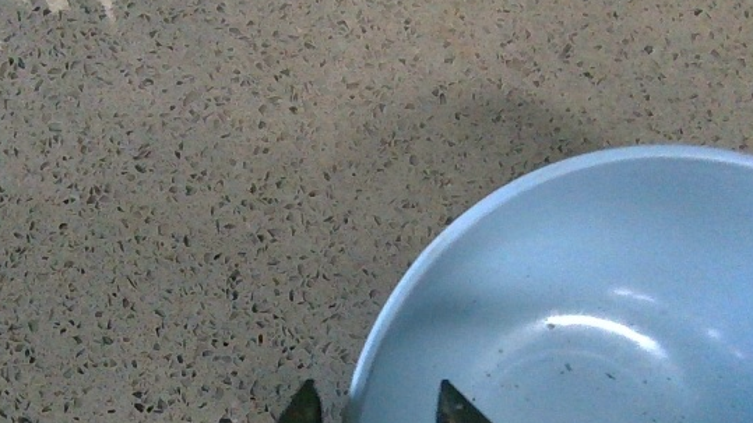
Where in the image can you see a blue bowl?
(572,386)
